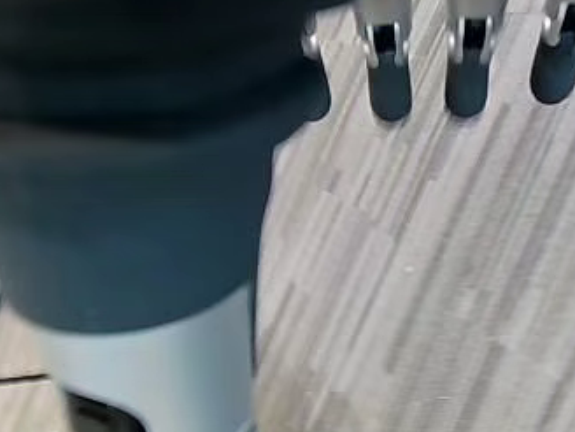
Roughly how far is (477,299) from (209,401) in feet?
2.55

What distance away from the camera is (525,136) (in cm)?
80.0

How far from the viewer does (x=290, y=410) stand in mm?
1088

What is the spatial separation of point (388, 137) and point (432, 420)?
54.7 cm

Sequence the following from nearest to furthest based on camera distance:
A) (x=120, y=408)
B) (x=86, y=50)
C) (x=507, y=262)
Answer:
(x=86, y=50) → (x=120, y=408) → (x=507, y=262)

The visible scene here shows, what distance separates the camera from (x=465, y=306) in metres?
0.80

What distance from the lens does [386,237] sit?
100.1 cm

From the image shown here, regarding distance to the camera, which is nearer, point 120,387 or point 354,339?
point 120,387

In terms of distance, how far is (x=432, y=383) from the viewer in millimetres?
812

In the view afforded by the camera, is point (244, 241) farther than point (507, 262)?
No

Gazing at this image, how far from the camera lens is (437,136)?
38.15 inches

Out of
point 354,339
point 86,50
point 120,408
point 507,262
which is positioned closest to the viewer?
point 86,50

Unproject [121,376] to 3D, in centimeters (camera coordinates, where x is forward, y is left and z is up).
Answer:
(6.5, 1.8, -1.8)

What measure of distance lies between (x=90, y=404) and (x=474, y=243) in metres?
0.82

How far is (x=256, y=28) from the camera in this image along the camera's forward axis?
0.05m

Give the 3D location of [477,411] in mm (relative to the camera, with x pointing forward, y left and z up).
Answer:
(733, -263, -271)

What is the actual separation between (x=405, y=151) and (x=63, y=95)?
3.337ft

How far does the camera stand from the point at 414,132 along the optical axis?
1.02m

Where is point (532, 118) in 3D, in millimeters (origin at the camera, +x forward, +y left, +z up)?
(800, -372, 148)

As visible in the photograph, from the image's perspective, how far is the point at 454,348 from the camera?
0.80m

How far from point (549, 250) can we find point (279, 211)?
30.12 inches

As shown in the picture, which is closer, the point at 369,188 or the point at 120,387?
the point at 120,387

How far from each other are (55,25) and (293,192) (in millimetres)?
1299
